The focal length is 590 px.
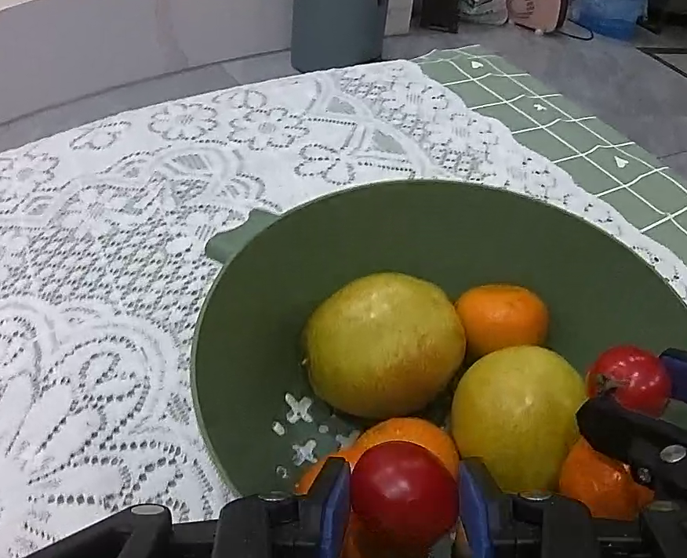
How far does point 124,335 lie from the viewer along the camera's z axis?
0.972 feet

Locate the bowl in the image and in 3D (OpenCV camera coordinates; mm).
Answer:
[252,312], at (-36, 13, 228)

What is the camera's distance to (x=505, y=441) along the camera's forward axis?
0.675 ft

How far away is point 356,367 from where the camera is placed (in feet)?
0.755

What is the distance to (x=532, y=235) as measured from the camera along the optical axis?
264 millimetres

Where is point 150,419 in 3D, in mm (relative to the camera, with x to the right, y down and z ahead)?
(-91, 64, 258)

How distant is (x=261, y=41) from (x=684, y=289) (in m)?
1.435

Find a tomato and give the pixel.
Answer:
[405,490]

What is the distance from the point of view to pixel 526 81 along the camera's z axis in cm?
56.8

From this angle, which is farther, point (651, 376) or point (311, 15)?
point (311, 15)

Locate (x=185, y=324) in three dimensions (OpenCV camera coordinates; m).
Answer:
(-0.084, 0.023, 0.304)

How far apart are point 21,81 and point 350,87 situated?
45.23 inches

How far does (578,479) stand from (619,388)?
0.035 metres

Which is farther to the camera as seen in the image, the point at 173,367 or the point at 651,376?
the point at 173,367

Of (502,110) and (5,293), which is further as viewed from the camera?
(502,110)

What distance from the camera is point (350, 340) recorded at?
9.15 inches

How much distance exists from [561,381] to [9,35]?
1.461m

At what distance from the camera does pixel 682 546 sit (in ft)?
0.232

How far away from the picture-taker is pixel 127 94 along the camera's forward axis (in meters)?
1.408
